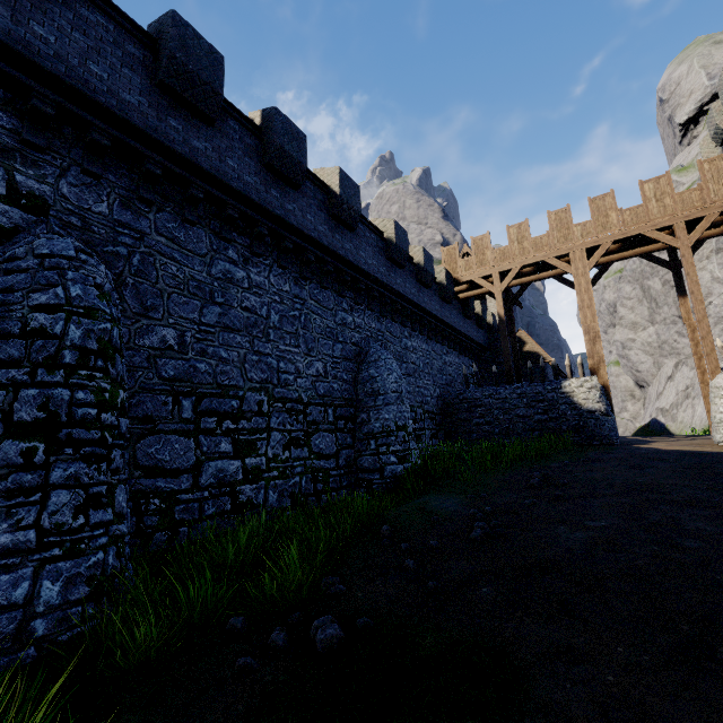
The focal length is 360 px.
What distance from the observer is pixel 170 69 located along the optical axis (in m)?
7.89

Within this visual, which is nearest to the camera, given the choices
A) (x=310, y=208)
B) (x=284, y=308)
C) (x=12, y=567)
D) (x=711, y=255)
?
(x=12, y=567)

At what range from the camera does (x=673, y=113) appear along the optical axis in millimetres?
56281

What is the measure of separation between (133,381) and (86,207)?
11.3 feet

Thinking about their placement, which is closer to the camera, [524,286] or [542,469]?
[542,469]

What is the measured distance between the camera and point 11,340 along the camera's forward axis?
4957mm

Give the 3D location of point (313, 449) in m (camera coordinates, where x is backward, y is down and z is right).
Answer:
(-11.13, 2.70, -1.48)

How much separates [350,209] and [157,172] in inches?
272

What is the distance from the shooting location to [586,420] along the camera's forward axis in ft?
53.6

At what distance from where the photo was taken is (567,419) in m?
16.7

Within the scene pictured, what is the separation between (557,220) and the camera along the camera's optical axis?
19047mm

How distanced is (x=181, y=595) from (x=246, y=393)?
489cm

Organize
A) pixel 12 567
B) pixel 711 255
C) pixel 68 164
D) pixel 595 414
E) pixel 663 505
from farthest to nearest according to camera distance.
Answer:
pixel 711 255 > pixel 595 414 > pixel 663 505 > pixel 68 164 > pixel 12 567

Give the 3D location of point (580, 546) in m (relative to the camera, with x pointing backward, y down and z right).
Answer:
(-5.90, 3.02, 3.57)

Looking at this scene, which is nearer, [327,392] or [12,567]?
[12,567]

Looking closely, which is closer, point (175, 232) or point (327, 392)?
point (175, 232)

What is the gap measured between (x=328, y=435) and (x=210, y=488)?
14.2ft

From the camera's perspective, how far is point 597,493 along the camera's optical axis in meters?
8.51

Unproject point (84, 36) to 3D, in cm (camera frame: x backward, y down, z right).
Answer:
(-688, -618, -528)

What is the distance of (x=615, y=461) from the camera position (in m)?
11.4

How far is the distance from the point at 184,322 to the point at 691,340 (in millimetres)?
21869

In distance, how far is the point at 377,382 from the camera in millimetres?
13453

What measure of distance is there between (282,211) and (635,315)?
55.7 metres
